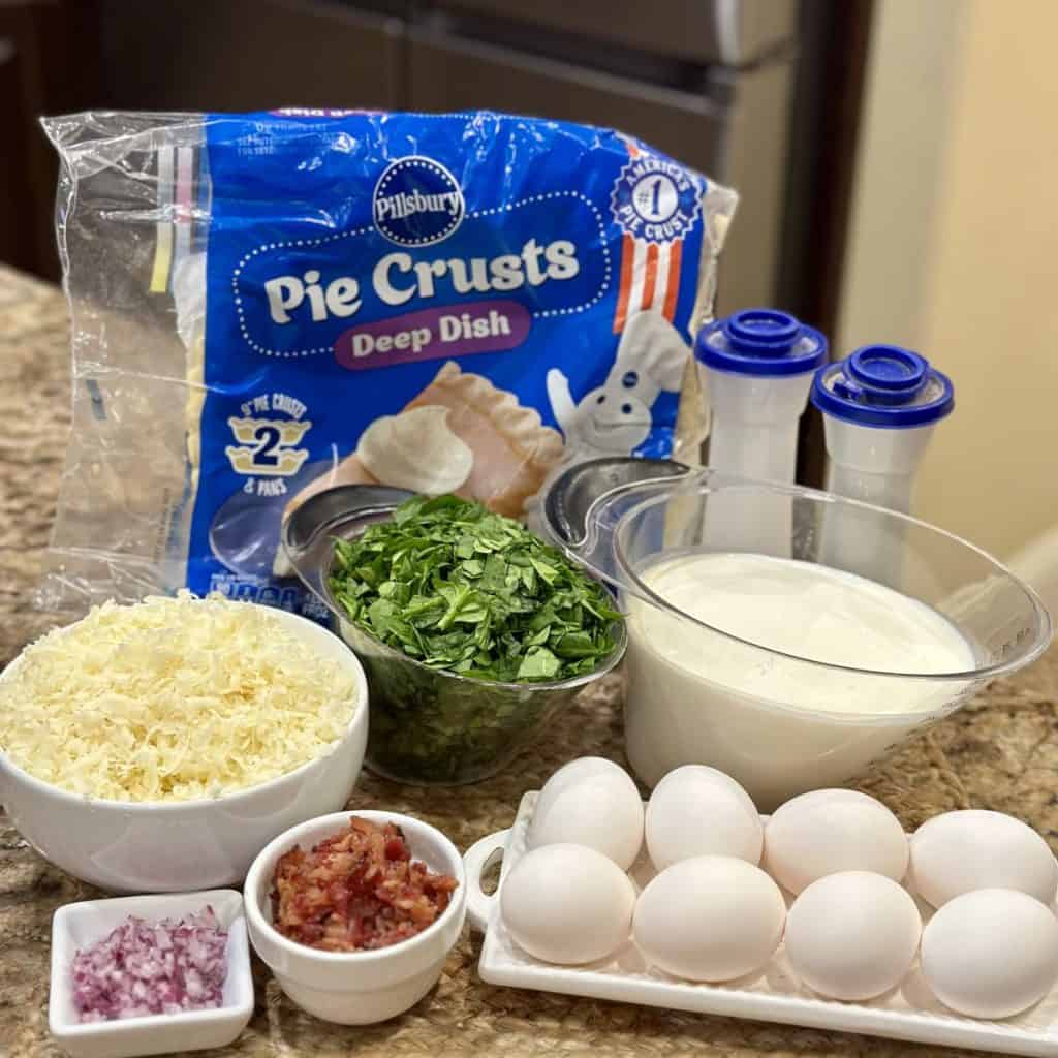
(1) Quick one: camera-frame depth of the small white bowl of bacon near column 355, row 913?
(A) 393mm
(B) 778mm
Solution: (B) 778mm
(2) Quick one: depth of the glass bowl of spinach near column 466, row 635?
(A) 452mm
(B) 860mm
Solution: (B) 860mm
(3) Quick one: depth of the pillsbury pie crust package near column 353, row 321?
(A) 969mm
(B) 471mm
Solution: (A) 969mm
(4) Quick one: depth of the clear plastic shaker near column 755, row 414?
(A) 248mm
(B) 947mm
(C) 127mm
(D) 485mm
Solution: (B) 947mm
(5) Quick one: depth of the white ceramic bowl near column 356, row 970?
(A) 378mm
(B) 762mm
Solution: (B) 762mm
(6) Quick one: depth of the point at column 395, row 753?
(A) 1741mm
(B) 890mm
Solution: (B) 890mm
